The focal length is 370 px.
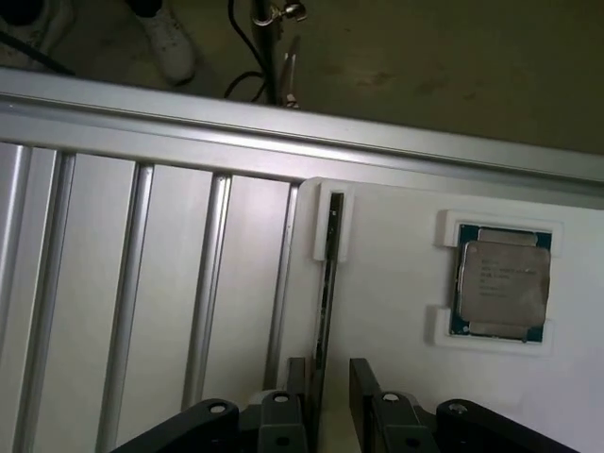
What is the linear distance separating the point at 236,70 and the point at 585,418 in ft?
3.510

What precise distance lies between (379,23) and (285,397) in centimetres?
119.2

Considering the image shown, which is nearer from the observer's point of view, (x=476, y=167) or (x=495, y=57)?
(x=476, y=167)

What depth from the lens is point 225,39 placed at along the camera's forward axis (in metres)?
1.048

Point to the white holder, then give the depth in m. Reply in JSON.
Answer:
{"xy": [396, 282], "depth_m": 0.181}

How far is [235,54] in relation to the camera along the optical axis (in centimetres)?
104.6

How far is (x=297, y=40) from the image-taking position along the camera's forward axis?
40.92 inches

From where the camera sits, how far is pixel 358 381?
11.9 centimetres

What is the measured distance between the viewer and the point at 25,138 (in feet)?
0.605

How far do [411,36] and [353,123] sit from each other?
1064 millimetres

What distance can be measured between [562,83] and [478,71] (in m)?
0.260

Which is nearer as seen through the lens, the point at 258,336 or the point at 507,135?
the point at 258,336

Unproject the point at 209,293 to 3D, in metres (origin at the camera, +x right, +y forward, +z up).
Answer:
(-0.047, 0.189, -0.032)

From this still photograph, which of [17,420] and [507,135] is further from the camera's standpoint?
[507,135]

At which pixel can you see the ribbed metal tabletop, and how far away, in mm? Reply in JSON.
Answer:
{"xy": [142, 282], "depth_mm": 186}

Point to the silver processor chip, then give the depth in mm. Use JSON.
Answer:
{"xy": [500, 288], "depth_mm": 172}

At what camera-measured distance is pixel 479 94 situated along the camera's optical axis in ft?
3.528

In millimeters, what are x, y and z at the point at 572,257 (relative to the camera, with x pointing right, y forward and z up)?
(137, 186, -13)

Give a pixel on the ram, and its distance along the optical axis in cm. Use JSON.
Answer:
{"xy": [326, 274], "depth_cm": 16.3}

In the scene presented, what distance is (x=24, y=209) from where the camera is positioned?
18.4 centimetres

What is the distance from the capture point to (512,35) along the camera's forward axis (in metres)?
1.096
